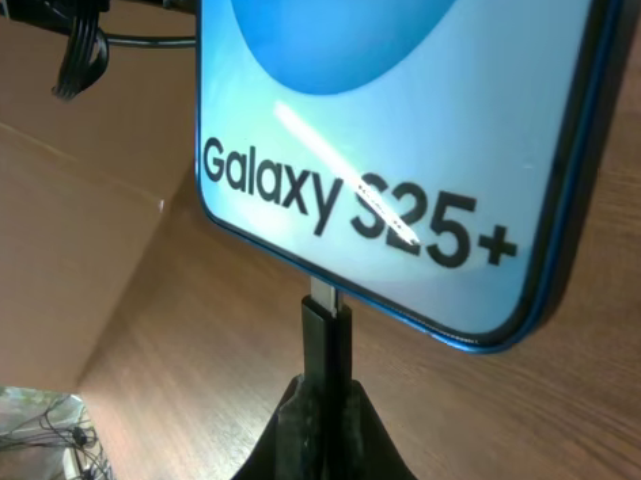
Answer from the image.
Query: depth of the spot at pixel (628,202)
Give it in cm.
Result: 34.2 centimeters
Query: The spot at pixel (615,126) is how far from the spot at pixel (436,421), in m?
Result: 0.299 meters
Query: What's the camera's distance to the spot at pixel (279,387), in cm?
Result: 50.8 centimeters
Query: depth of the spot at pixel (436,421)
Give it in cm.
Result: 37.7 centimeters
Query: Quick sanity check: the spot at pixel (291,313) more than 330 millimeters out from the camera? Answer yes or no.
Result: Yes
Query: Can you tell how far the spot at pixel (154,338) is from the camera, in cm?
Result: 72.3 centimeters
